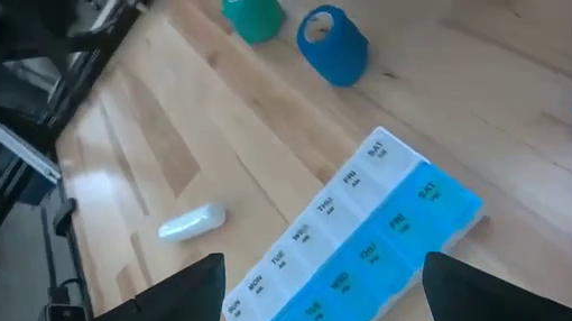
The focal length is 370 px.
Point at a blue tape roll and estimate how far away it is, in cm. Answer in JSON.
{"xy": [335, 54], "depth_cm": 29.7}
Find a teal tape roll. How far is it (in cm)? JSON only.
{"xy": [252, 24], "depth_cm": 38.8}
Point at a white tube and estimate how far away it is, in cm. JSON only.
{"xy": [203, 219], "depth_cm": 35.0}
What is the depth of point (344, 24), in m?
0.28
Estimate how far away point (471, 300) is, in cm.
8.3
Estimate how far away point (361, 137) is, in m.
0.30
